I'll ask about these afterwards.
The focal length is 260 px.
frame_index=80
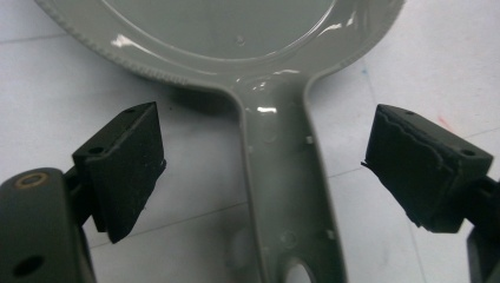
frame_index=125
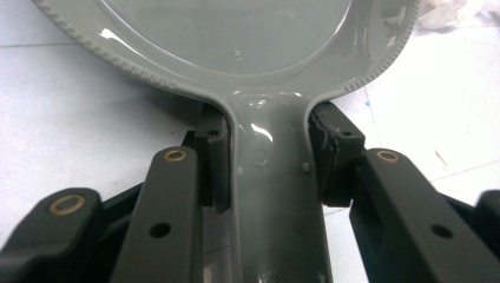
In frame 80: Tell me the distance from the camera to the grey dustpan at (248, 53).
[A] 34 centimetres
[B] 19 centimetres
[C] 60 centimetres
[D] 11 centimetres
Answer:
D
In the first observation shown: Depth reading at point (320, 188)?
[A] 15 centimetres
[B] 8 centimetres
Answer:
B
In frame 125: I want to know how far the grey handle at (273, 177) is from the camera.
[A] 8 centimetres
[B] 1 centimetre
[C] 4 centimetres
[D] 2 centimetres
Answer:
A
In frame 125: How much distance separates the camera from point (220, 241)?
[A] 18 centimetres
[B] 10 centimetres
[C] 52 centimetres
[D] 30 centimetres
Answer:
B
